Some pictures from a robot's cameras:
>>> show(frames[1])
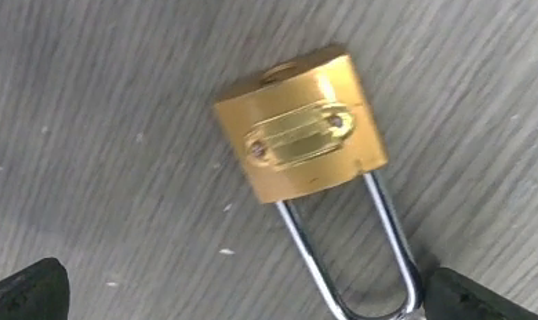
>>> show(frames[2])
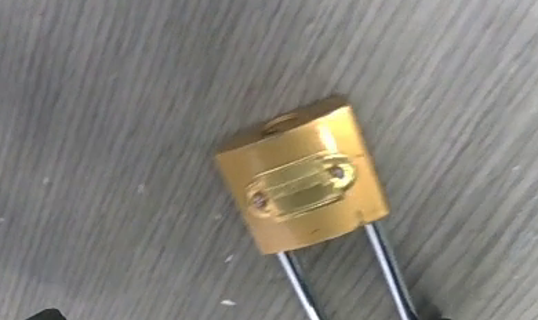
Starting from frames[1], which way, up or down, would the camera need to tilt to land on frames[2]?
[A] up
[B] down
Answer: A
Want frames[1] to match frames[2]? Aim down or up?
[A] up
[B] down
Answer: A
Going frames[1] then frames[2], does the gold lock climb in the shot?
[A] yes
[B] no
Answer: B
